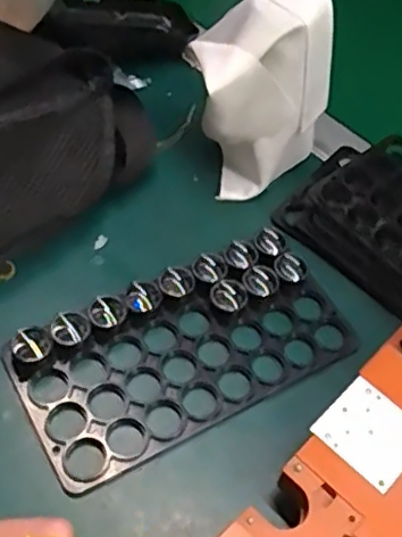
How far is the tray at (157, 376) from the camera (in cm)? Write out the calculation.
Endpoints: (30, 426), (316, 283)
True span ≈ 18.8 cm
Span in the image = √((316 − 30)² + (426 − 283)²) = 320 px
Focal length ≈ 690 px
Depth = focal length × true span / span in the image = 690 × 18.8 / 320 = 40.5 cm
